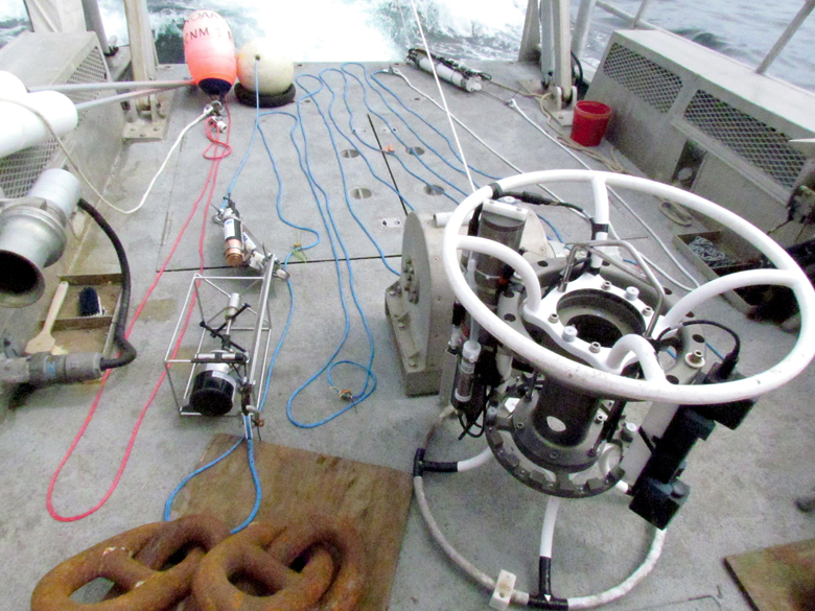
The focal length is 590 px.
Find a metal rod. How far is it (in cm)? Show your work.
Location: (112, 85)
Edge pixels: (30, 89), (193, 83)
Span in the image = √((193 - 30)² + (89 - 83)²) = 163 px
Actual span ≈ 66.9 cm
Distance = focal length · actual span / span in the image = 590 · 66.9 / 163 = 242.2 cm
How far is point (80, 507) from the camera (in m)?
1.62
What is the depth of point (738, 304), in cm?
231.8
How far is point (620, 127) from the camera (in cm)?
331.7
